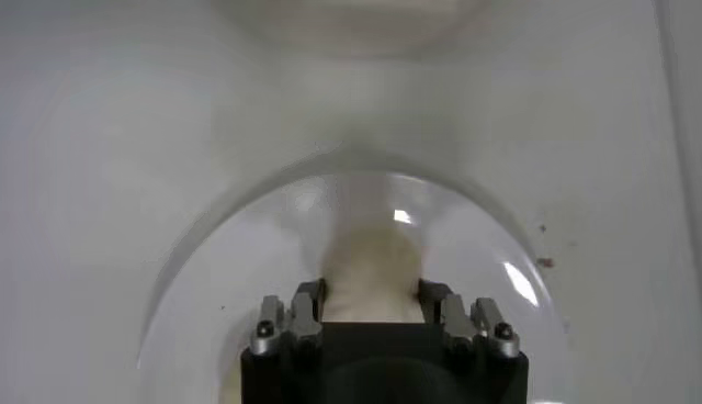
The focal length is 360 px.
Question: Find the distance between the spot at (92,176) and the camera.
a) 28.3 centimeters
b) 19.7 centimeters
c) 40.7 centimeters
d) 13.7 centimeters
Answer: a

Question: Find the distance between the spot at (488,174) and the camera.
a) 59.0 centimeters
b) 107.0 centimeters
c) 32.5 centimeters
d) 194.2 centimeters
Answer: c

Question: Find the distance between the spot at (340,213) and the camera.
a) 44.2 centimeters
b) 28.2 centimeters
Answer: b

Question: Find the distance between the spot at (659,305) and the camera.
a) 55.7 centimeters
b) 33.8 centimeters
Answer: b

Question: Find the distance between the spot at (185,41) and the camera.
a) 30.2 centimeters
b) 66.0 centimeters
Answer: a

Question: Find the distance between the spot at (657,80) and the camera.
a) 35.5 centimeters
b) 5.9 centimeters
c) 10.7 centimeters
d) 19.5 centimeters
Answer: a

